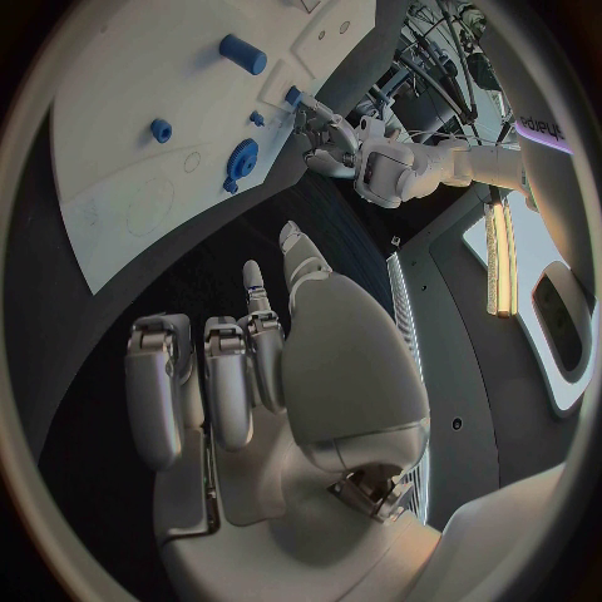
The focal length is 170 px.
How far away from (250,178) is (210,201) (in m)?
0.115

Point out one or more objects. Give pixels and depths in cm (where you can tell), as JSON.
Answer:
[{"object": "gear", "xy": [241, 162], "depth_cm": 21.8}, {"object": "board", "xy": [126, 188]}]

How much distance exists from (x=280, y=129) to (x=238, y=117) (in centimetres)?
13.7

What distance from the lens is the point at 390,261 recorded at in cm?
288.8

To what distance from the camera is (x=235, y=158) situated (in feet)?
0.669

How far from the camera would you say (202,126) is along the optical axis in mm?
123

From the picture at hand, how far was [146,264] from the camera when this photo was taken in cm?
19.5

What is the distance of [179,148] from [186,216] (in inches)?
4.04

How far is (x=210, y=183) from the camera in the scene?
0.684 ft

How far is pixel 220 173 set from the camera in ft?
0.699

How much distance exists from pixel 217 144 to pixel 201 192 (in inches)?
2.54

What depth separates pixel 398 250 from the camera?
108.64 inches

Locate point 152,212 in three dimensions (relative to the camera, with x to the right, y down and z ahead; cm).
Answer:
(-16.3, -8.0, 14.1)

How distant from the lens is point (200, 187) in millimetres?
193

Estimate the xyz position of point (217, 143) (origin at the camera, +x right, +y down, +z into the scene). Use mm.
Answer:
(-98, -156, 162)
